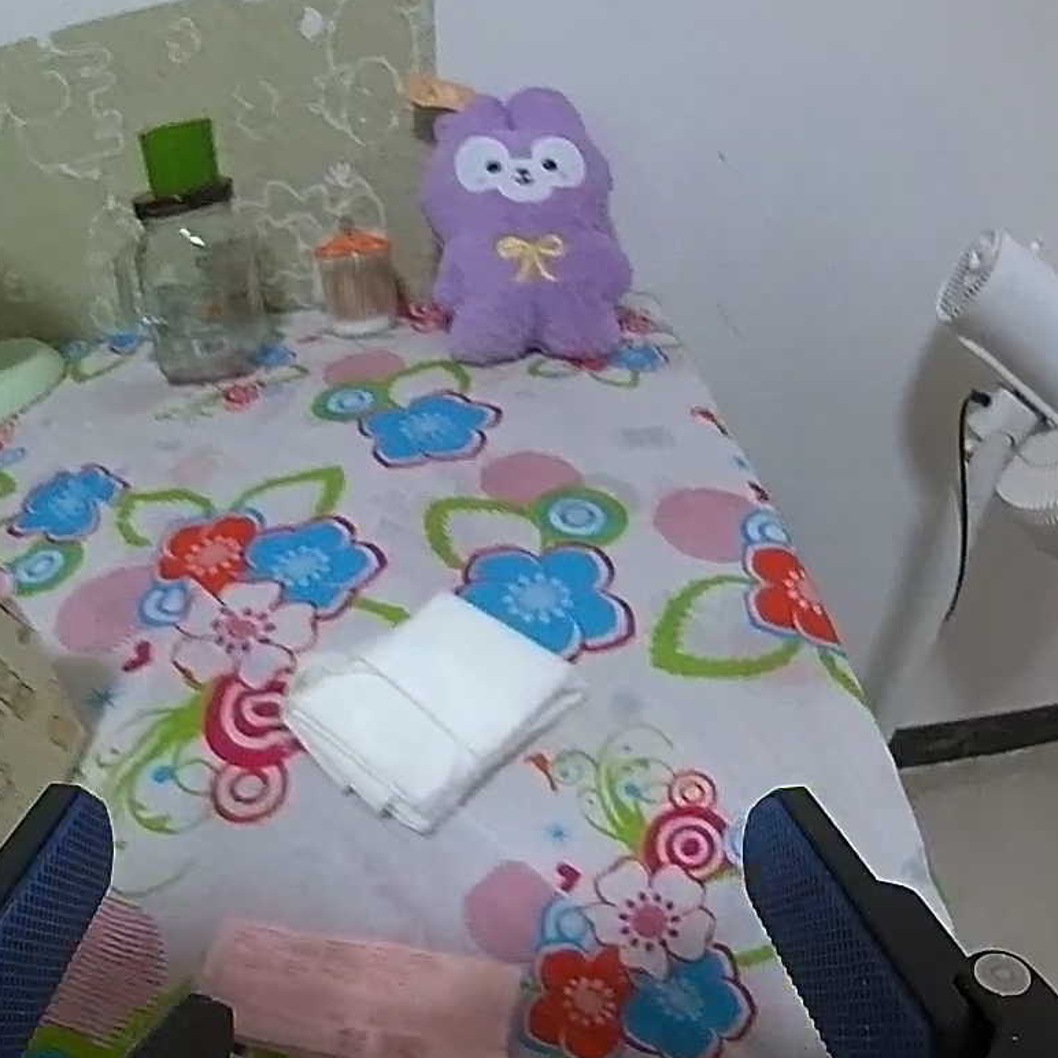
Operator: If a hand at the photo's centre retreats from the pink tissue packet at pixel (363, 1009), does it go right or left?
Robot: Right.
Operator: Which side of the purple plush, left or right from the camera's view, can a gripper come in from sideways with no risk of bumping the pink tissue packet at pixel (363, 1009)?
Robot: Right.
Operator: Under the rule 'ignore the purple plush unless it is the farther of it and the pink tissue packet at pixel (363, 1009) from the lens', is the purple plush ignored?
Robot: No.
Operator: Stretching a string straight from the camera to each, which of the pink tissue packet at pixel (363, 1009) or the purple plush needs more string?
Robot: The purple plush.
